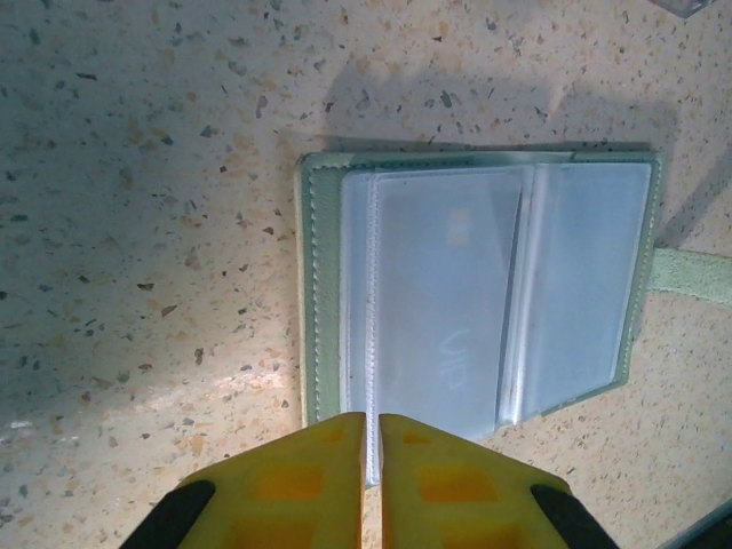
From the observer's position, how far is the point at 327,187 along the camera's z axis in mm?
108

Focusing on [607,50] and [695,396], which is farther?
[695,396]

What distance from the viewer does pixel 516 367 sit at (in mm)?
160

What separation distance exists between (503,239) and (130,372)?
0.111 meters

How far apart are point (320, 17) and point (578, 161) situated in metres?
0.099

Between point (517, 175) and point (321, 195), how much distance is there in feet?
0.218

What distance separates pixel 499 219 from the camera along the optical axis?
0.138 metres

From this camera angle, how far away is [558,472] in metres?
0.208

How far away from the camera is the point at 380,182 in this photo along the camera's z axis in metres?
0.113

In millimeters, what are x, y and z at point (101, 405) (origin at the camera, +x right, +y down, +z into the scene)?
(-61, 30, 102)

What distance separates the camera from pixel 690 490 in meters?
0.297

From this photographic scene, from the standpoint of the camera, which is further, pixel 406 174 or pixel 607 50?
pixel 607 50

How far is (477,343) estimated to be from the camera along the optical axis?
0.479 feet

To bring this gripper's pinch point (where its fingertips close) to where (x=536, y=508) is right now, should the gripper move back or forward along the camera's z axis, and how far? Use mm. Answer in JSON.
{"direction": "back", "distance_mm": 36}

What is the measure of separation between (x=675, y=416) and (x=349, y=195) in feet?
0.846

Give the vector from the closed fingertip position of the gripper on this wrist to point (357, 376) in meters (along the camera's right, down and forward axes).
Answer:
(-0.004, -0.005, 0.033)

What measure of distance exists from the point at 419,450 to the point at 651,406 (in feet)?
0.737

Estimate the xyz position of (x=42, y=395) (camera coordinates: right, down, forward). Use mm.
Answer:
(-70, 26, 96)

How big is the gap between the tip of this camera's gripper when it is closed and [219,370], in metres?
0.045

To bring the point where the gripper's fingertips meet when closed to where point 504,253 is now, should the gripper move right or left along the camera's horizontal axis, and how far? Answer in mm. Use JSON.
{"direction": "right", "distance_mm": 43}

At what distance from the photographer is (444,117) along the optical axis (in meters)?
0.129

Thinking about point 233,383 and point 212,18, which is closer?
point 212,18

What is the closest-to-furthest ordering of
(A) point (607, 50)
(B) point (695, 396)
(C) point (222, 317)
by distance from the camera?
(C) point (222, 317) → (A) point (607, 50) → (B) point (695, 396)

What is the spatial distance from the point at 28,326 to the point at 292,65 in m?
0.081

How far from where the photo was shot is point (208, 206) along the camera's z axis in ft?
0.338

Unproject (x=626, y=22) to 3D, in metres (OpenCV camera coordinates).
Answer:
(0.093, -0.089, 0.157)

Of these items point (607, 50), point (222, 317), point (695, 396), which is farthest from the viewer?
point (695, 396)
